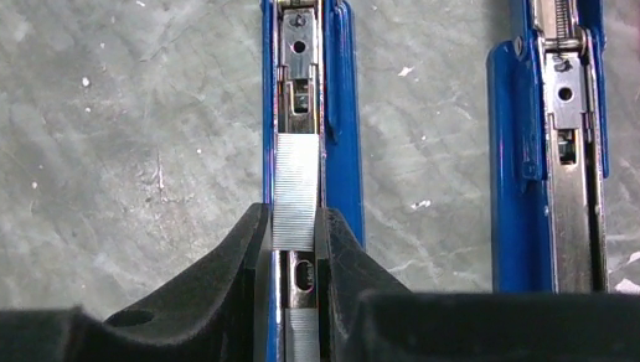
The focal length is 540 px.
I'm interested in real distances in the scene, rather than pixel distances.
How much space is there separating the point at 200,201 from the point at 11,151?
0.079 m

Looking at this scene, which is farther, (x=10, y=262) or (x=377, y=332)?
(x=10, y=262)

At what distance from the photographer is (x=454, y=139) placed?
0.187 m

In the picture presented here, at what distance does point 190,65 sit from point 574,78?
131 millimetres

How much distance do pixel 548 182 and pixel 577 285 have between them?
0.102 feet

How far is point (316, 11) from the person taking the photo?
0.167 meters

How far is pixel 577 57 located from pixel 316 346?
0.116 meters

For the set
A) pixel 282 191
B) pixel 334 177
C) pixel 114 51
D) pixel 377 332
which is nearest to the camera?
pixel 377 332

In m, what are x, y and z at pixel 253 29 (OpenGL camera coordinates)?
(-0.024, 0.056, -0.195)

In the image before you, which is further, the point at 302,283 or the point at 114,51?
the point at 114,51

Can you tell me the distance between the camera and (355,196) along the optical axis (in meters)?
0.185

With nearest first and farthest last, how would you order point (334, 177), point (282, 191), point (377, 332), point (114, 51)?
point (377, 332) < point (282, 191) < point (334, 177) < point (114, 51)

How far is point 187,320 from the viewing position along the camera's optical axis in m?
0.074

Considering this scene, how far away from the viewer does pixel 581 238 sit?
0.159m

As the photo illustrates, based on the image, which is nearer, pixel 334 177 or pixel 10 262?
pixel 334 177

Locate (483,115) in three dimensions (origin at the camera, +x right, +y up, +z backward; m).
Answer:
(0.057, 0.023, -0.186)

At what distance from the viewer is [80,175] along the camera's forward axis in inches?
8.03

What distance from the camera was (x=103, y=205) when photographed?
0.203m

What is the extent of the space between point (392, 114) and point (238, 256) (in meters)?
0.102

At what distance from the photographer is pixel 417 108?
18.9 centimetres

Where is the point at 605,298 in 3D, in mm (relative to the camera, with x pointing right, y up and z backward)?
(18, -7, -35)

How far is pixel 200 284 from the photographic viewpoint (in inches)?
3.57

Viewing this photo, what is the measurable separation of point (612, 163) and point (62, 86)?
0.662 ft
